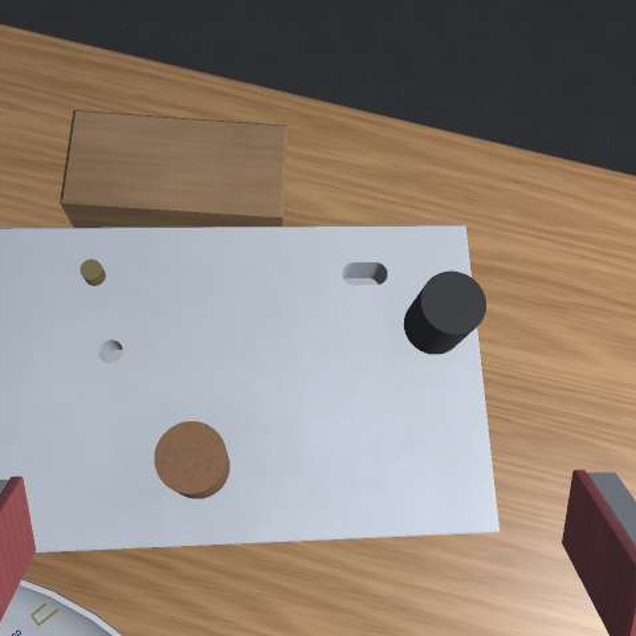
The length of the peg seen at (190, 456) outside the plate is 0.03 metres.
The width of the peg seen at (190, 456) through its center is 0.02 metres.
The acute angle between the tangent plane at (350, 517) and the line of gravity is 90 deg.
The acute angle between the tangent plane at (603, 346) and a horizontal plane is 0 deg.
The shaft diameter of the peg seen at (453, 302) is 0.02 metres.
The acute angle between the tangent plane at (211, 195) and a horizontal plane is 0 deg.
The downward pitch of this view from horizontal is 73 deg.
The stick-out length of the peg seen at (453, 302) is 0.03 metres.
